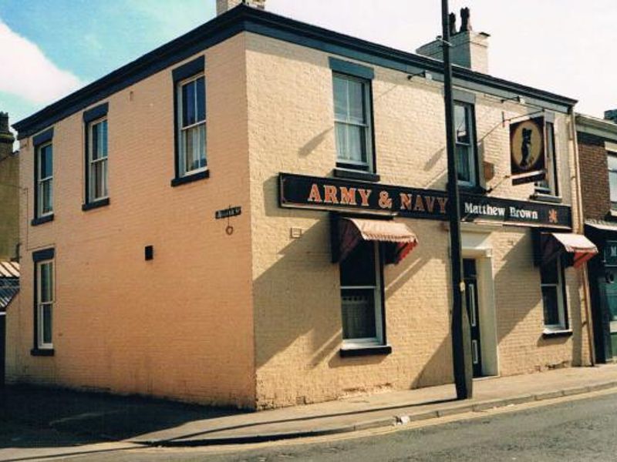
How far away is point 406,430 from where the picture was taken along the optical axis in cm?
976

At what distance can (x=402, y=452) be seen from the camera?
26.8 ft

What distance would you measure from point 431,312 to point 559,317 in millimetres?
4882

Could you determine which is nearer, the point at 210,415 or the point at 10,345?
the point at 210,415

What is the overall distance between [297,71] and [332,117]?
1115mm

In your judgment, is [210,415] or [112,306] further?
[112,306]

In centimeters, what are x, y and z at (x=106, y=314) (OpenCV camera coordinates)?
(-448, 185, 1571)

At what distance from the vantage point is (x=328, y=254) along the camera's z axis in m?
13.2

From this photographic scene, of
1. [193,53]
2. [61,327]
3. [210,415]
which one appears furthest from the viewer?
[61,327]

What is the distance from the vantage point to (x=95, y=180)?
54.5 feet

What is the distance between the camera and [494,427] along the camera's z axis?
9555mm

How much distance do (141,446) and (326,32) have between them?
325 inches

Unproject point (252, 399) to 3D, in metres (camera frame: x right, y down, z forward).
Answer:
(-0.93, 2.81, 11.82)

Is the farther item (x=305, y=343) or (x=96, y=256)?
(x=96, y=256)

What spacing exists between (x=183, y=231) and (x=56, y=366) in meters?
6.12

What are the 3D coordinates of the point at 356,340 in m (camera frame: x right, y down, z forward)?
(0.92, 2.11, 13.62)

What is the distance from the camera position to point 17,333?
18875 millimetres

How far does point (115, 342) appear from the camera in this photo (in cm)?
1538

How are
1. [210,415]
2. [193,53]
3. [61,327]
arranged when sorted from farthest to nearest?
[61,327], [193,53], [210,415]

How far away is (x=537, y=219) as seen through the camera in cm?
1750

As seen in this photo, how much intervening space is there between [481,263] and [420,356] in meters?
3.06

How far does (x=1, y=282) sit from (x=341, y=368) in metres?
12.9

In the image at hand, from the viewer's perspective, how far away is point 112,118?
16.0 m
